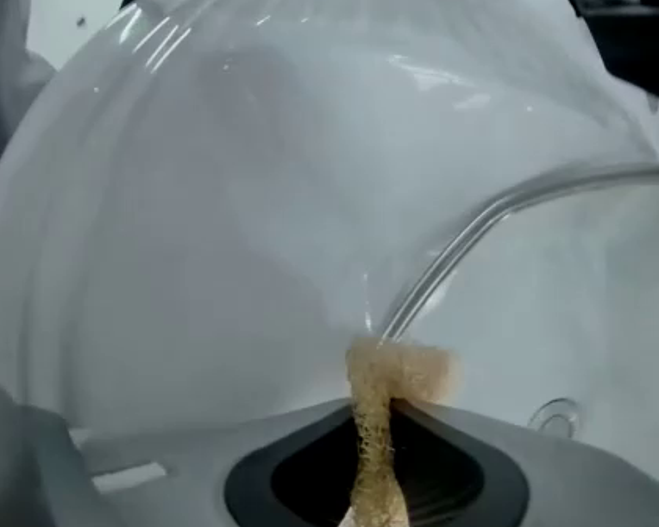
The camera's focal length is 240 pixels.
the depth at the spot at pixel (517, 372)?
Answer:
Approximately 0.135 m
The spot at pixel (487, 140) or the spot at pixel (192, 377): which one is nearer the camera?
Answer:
The spot at pixel (487, 140)
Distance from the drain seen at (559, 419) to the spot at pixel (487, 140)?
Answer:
Approximately 0.227 m
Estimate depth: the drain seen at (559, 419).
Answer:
Approximately 0.112 m
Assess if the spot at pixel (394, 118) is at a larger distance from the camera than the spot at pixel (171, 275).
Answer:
No
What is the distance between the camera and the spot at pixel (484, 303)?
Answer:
Approximately 0.147 m
